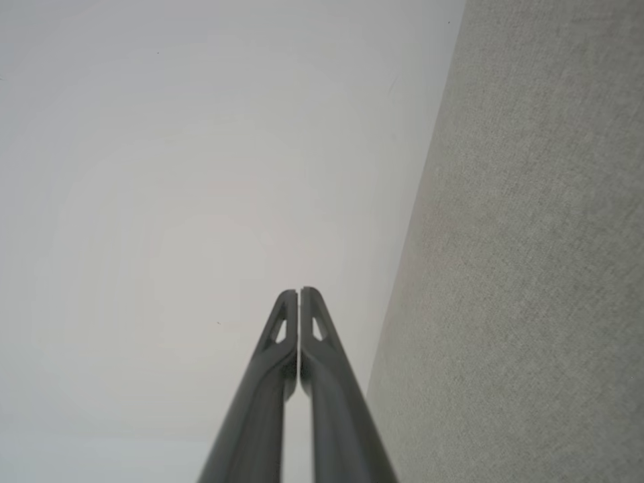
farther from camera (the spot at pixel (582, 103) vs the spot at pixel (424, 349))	the spot at pixel (424, 349)
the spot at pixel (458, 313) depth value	10.9 inches
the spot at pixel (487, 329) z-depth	9.3 inches
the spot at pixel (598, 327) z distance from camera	6.1 inches
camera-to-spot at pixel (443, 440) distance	11.5 inches
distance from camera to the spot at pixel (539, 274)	7.5 inches
